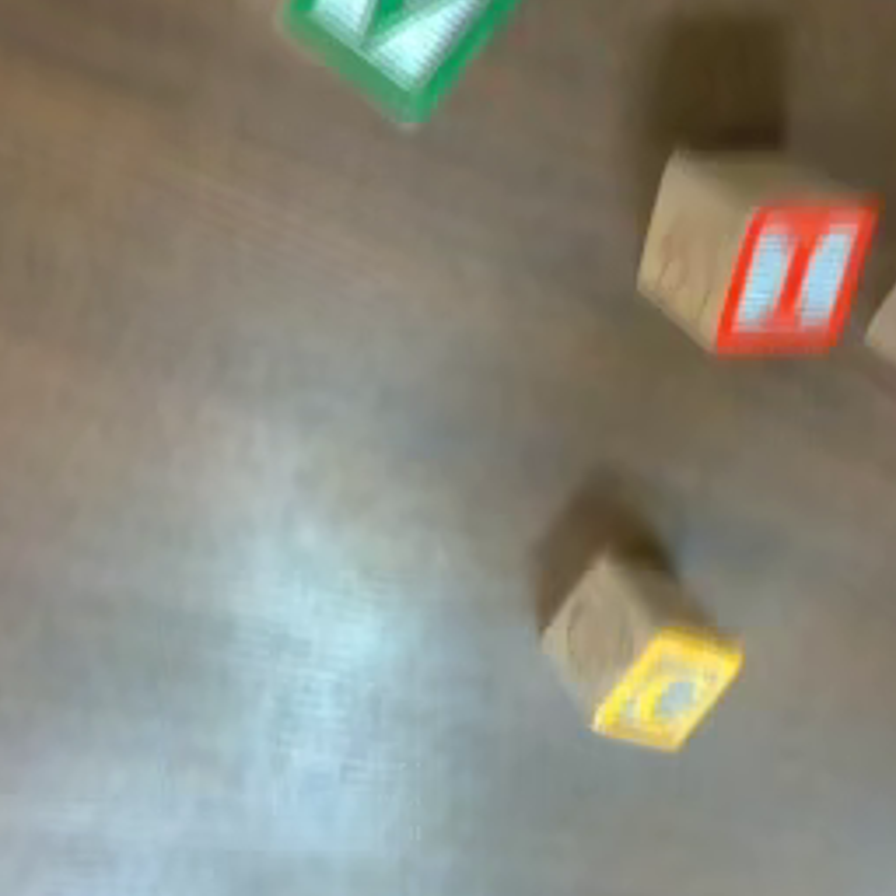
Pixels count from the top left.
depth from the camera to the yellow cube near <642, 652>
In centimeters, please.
I'd say 26.0 centimeters.
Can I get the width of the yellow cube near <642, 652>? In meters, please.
roughly 0.042 meters
